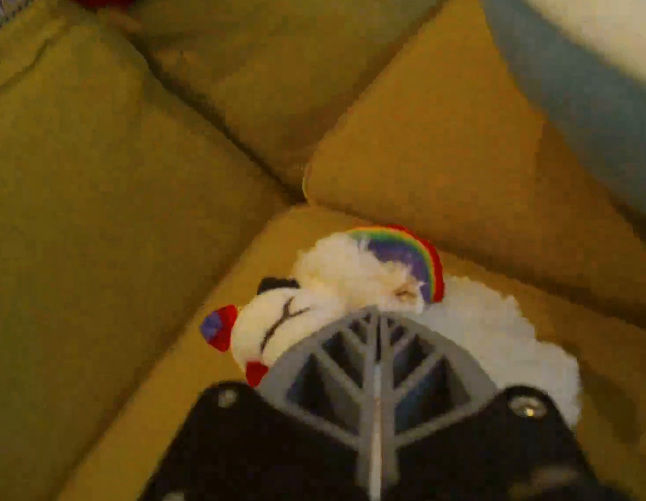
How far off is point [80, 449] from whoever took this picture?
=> roughly 38.0 cm
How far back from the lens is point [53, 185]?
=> roughly 36.5 cm
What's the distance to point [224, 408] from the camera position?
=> roughly 8.4 cm
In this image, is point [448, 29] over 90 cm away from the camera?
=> no
